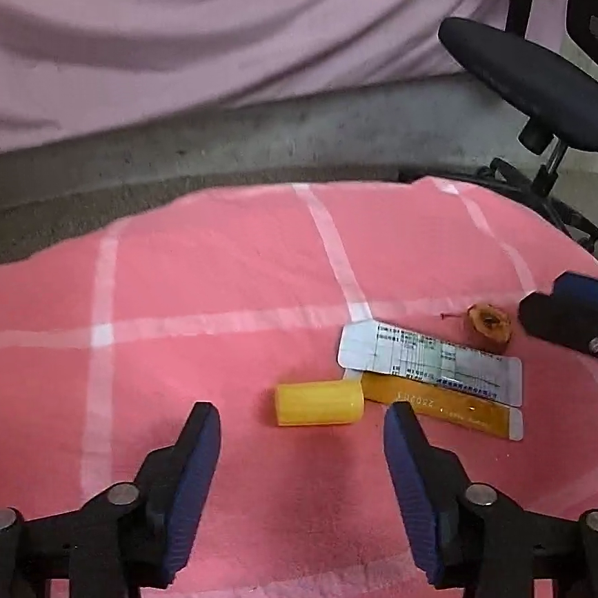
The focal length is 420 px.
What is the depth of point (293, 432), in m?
0.138
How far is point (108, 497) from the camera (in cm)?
7.3
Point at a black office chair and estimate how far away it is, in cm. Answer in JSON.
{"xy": [589, 103], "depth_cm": 47.0}
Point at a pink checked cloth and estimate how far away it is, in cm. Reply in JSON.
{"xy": [227, 290], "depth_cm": 17.5}
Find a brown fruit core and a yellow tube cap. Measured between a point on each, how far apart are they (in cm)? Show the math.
Brown fruit core: at (490, 323), depth ~ 17.9 cm
Yellow tube cap: at (319, 403), depth ~ 13.7 cm
Difference across the image ~ 8.4 cm
Depth difference = 17.9 - 13.7 = 4.2 cm
Straight-line distance = sqrt(difference across the image**2 + depth difference**2) = sqrt(8.4**2 + 4.2**2) = 9.4 cm
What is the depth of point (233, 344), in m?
0.158
